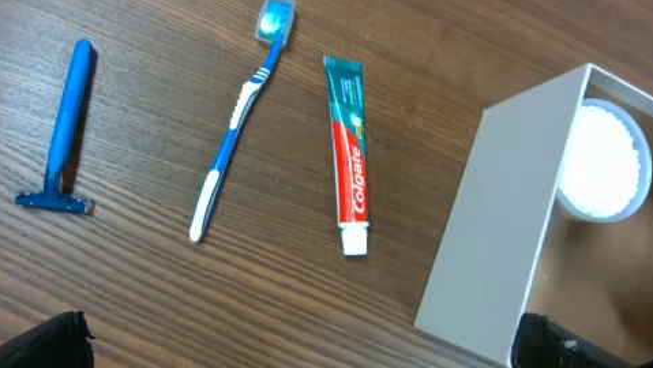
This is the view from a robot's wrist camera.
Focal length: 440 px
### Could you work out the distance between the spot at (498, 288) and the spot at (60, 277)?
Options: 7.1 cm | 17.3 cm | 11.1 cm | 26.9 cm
26.9 cm

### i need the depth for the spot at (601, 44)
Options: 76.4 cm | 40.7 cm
40.7 cm

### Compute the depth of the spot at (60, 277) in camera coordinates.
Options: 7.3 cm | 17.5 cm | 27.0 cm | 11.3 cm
27.0 cm

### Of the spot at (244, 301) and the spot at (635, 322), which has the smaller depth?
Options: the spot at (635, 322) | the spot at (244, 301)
the spot at (244, 301)

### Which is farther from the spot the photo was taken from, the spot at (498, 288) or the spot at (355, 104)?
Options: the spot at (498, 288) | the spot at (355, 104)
the spot at (355, 104)

